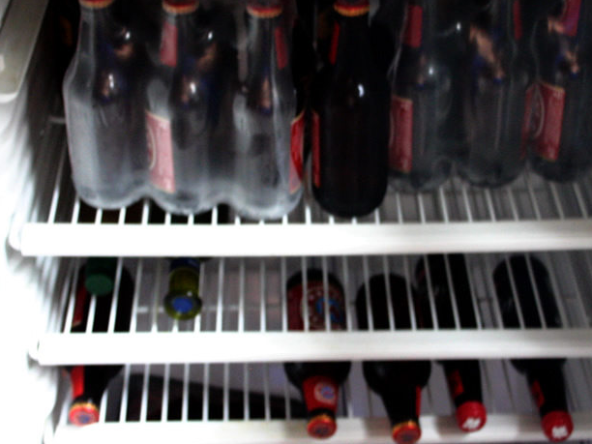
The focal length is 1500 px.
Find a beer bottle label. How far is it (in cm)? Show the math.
Pixel: (160, 153)
Edge pixels: (154, 113), (167, 192)
Size in pixels = √((167 - 154)² + (192 - 113)²) = 80 px
Actual size ≈ 7.6 cm
Depth = focal length · actual size / size in pixels = 1500 · 7.6 / 80 = 142.5 cm
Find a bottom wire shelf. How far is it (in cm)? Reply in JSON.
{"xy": [283, 423], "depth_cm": 154.1}
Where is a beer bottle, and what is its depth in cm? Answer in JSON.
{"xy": [104, 107], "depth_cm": 141.7}
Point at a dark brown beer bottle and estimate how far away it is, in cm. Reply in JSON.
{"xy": [349, 118], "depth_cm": 142.1}
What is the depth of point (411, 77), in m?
1.456
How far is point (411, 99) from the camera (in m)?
1.455
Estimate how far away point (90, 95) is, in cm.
141.1
